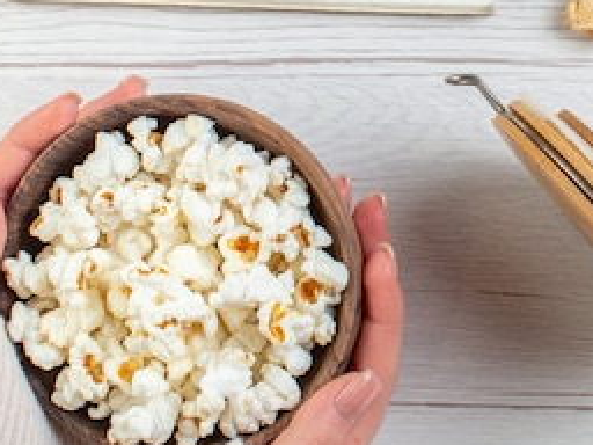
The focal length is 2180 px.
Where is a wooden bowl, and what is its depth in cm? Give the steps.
Position in the image: (244, 130)
Opposite edges: (8, 205), (360, 293)
Apparent span = √((360 − 8)² + (293 − 205)²) = 363 px
True span ≈ 13.9 cm
Depth = focal length × true span / apparent span = 2180 × 13.9 / 363 = 83.5 cm
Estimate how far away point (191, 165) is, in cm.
82.0
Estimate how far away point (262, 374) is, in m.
0.820
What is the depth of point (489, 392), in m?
0.935
